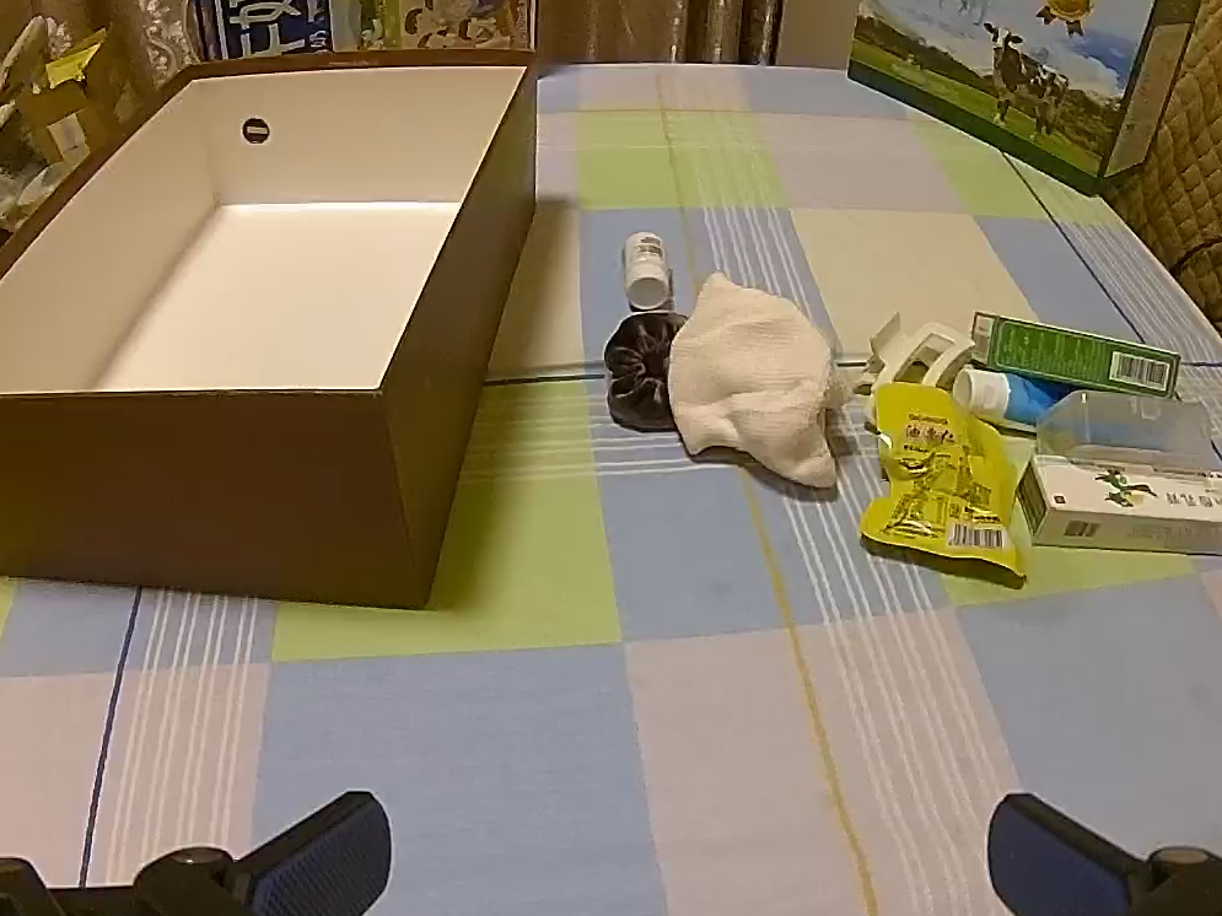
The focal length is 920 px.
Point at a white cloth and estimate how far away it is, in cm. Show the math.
Location: (757, 389)
Edge pixels: (743, 451), (785, 299)
Size in the image = √((785 - 743)² + (451 - 299)²) = 158 px
Physical size ≈ 7.3 cm
Distance = focal length × physical size / size in the image = 920 × 7.3 / 158 = 42.5 cm
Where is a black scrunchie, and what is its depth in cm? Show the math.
Location: (640, 345)
Edge pixels: (635, 428), (646, 312)
Size in the image = √((646 - 635)² + (428 - 312)²) = 117 px
Physical size ≈ 5.9 cm
Distance = focal length × physical size / size in the image = 920 × 5.9 / 117 = 46.4 cm
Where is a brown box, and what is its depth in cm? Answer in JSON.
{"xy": [68, 429], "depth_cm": 28.0}
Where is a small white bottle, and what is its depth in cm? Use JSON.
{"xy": [647, 273], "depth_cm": 49.1}
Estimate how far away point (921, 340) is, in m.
0.475
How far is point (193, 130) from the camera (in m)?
0.489
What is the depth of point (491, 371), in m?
0.465
